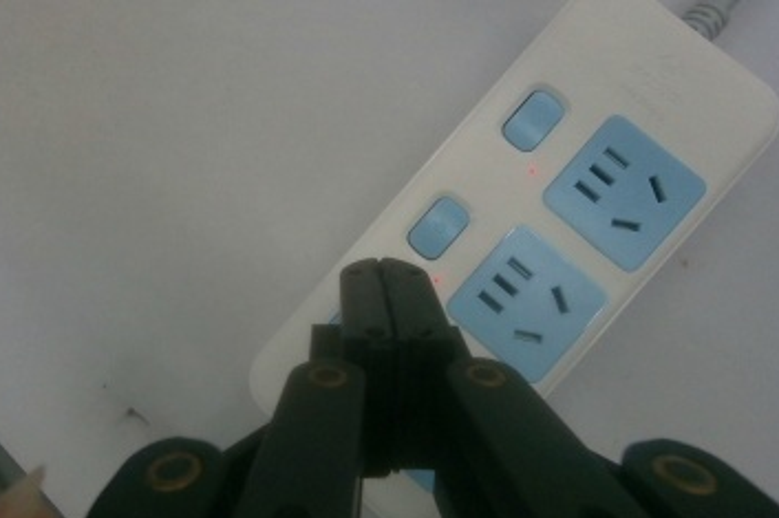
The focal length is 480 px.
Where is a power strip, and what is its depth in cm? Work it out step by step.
Location: (621, 126)
Endpoints: (424, 168), (604, 327)
Size in the image = √((604 − 424)² + (327 − 168)²) = 240 px
Actual size ≈ 6.8 cm
Distance from the camera = focal length × actual size / size in the image = 480 × 6.8 / 240 = 13.6 cm
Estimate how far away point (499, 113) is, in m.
0.141
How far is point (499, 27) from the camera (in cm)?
17.0
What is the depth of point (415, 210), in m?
0.141
